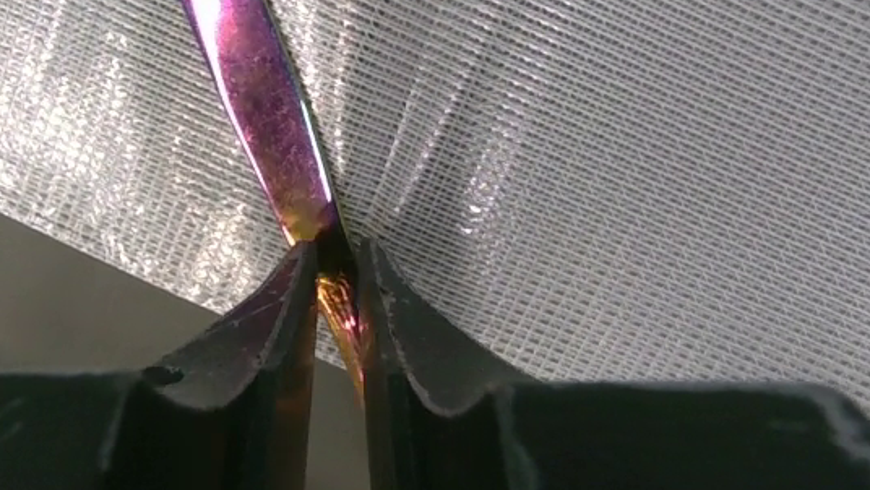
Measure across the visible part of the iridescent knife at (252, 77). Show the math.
Actual size ≈ 1.7 cm
Opposite edges: (220, 90), (289, 63)
Apparent size = √((289 - 220)² + (90 - 63)²) = 74 px
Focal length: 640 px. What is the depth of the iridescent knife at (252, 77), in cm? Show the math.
Depth = focal length · actual size / apparent size = 640 · 1.7 / 74 = 14.7 cm
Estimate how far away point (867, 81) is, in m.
0.14
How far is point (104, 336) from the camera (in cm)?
16.4
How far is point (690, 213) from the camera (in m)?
0.14
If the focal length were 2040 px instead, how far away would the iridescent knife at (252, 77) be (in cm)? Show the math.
Depth = focal length · actual size / apparent size = 2040 · 1.7 / 74 = 46.9 cm
